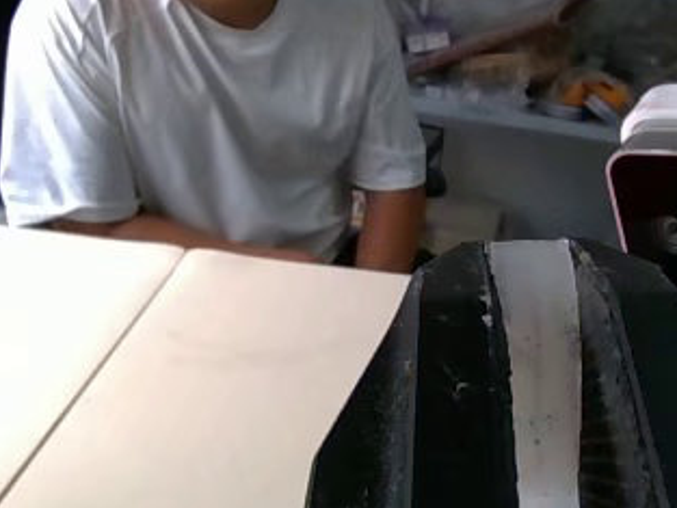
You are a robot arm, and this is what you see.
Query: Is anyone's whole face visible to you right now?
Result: No
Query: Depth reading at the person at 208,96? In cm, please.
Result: Somewhere near 96.1 cm.
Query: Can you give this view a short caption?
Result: Person sitting behind an open blank book
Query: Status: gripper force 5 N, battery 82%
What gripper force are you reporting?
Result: 5 N
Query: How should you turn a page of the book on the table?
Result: Gently, by one corner, to avoid tearing it
